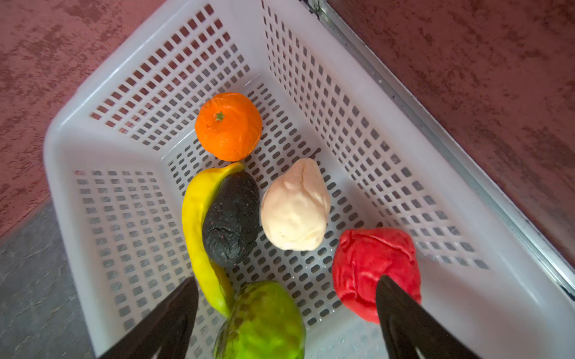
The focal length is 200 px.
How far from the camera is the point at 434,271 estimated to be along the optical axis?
0.158 m

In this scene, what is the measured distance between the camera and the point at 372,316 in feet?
0.469

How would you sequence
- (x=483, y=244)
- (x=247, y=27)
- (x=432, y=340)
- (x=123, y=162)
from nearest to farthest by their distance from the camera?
1. (x=432, y=340)
2. (x=483, y=244)
3. (x=247, y=27)
4. (x=123, y=162)

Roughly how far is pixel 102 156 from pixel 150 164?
0.050m

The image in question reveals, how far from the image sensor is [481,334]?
0.390 feet

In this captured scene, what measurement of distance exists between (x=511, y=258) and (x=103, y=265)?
11.10 inches

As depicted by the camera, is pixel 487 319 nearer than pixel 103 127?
Yes

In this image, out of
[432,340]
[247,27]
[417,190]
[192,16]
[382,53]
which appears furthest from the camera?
[382,53]

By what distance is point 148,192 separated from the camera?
245 millimetres

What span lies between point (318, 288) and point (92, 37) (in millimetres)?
359

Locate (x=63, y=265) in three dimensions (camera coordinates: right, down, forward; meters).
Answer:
(-0.340, 0.131, 0.310)

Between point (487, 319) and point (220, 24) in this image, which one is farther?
point (220, 24)

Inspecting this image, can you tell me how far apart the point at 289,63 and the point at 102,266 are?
0.786 feet

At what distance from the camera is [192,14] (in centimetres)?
19.0

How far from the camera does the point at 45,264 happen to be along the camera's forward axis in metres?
0.319

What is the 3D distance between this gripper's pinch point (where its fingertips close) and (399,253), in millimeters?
103

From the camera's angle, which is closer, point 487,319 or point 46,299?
point 487,319

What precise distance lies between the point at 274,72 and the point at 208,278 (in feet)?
0.749

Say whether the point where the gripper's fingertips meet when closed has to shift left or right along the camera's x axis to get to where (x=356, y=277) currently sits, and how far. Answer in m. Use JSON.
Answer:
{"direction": "right", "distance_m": 0.055}

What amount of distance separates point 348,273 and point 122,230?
215 millimetres

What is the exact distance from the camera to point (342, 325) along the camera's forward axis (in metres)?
0.198

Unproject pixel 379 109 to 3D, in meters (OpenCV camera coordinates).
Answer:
(0.061, -0.039, 0.129)

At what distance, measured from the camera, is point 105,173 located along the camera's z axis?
8.60 inches

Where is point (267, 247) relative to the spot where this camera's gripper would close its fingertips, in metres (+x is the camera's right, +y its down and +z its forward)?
(-0.018, 0.028, 0.138)

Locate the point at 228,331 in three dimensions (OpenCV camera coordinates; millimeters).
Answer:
(-45, 119, 163)

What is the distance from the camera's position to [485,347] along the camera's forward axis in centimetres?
11.4

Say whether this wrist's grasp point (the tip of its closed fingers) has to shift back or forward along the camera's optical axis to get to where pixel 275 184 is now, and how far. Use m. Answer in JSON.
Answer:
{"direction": "forward", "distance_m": 0.084}
